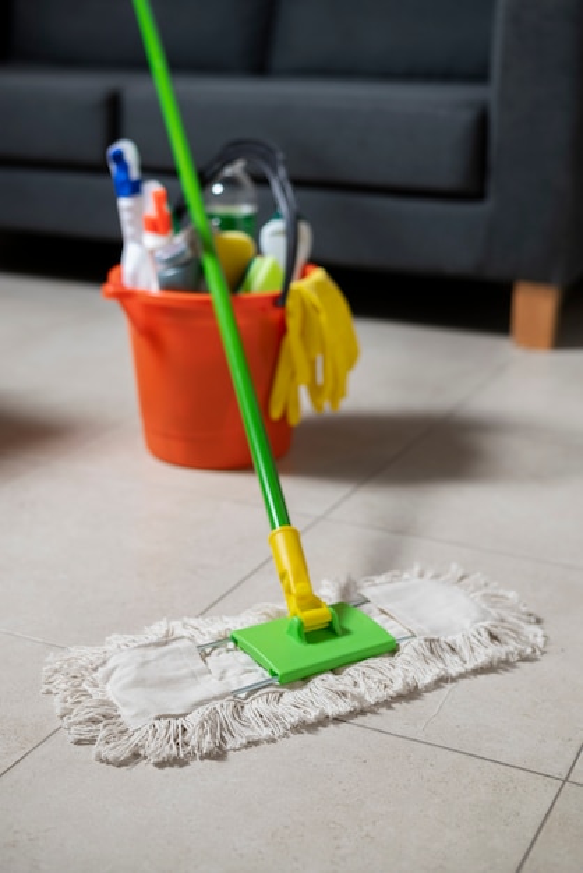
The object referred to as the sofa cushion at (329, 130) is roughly 2.1 ft long.
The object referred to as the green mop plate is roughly 0.6 ft long.
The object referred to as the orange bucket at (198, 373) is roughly 1.1 ft long.
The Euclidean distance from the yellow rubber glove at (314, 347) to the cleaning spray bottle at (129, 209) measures 1.1 ft.
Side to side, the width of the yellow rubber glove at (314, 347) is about 0.4 ft.
